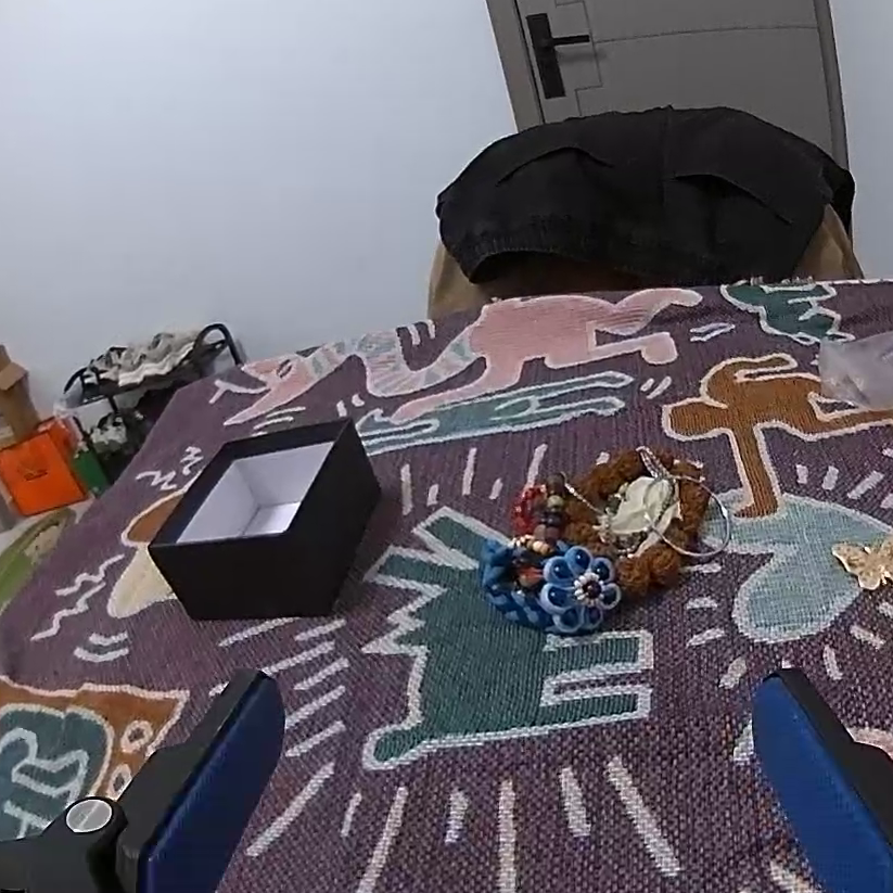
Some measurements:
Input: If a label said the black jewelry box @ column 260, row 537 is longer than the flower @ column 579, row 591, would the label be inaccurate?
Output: no
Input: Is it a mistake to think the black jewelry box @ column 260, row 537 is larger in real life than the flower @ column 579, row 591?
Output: no
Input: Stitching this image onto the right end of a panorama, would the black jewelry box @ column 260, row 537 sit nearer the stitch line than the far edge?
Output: yes
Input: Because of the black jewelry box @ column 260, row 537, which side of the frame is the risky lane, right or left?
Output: left
